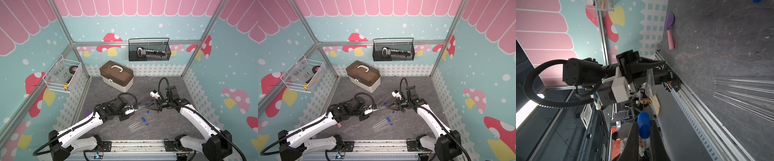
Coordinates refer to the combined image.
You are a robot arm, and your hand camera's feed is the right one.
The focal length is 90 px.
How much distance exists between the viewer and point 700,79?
34.0cm

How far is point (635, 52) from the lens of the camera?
0.789 ft

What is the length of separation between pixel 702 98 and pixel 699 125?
101 mm

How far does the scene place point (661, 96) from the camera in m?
0.72

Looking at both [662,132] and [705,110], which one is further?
[662,132]

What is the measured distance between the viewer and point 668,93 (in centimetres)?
60.3

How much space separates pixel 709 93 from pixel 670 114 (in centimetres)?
33.1

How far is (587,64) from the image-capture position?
0.646ft

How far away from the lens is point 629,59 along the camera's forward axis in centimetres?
22.1

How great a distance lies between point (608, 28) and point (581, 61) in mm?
533

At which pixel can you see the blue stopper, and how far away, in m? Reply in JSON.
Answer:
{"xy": [644, 124], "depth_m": 0.085}

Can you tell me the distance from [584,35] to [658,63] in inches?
25.46

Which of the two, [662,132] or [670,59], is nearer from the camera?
[670,59]

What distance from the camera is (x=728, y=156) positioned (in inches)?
10.17

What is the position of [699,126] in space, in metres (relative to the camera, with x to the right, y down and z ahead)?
(0.222, 0.176, 0.353)

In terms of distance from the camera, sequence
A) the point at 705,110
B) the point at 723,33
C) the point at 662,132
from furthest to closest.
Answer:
the point at 662,132, the point at 705,110, the point at 723,33

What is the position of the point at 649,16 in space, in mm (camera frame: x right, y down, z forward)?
(45, -405, 634)

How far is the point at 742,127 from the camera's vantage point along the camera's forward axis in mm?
225
